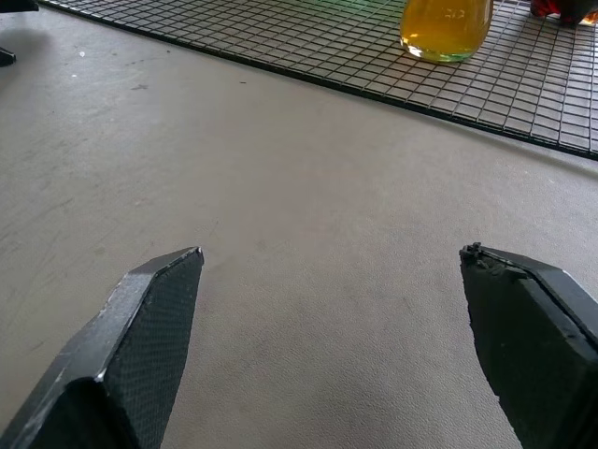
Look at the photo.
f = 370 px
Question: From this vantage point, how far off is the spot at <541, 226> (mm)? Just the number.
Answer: 145

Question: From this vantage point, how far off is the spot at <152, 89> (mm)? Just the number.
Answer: 217

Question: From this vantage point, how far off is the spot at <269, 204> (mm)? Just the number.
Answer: 149

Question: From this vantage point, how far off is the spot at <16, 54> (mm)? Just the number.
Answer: 245

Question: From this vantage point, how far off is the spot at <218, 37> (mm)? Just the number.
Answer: 272

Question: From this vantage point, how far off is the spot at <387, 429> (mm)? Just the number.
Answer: 91

